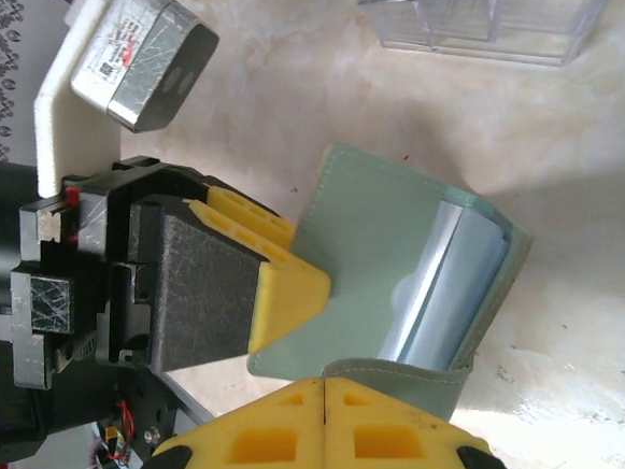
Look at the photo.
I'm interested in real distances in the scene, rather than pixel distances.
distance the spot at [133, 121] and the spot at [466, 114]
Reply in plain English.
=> Measured point to point, the spot at [133, 121] and the spot at [466, 114] are 14.0 centimeters apart.
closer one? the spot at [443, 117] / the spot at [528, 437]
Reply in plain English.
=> Looking at the spot at [443, 117] and the spot at [528, 437], what sits nearer the lens is the spot at [528, 437].
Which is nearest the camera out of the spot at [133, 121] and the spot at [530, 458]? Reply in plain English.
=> Looking at the spot at [133, 121] and the spot at [530, 458], what sits nearer the lens is the spot at [133, 121].
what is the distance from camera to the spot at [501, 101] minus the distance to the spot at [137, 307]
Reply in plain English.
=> The front-to-back separation from the spot at [137, 307] back to the spot at [501, 101] is 2.9 centimeters.
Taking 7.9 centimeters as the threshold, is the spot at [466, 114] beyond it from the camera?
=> yes
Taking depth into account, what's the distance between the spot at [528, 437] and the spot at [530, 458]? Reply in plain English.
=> Measured point to point, the spot at [528, 437] and the spot at [530, 458] are 0.9 centimeters apart.
